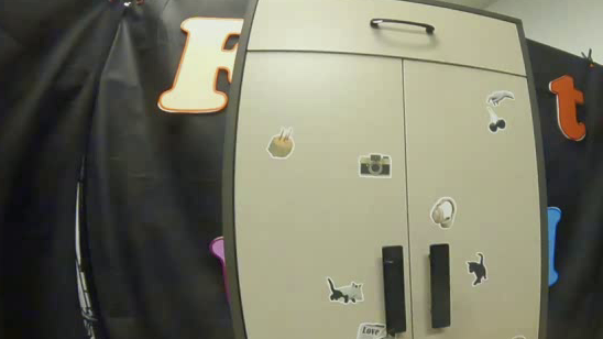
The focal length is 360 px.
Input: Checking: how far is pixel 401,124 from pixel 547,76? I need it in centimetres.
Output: approx. 81.3 cm
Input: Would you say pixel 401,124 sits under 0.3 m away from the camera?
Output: no
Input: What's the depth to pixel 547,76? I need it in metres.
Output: approx. 0.912 m
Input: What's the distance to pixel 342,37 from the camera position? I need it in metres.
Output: approx. 0.525 m
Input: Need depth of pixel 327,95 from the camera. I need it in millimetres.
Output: approx. 503 mm
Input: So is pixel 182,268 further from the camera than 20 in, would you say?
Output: yes
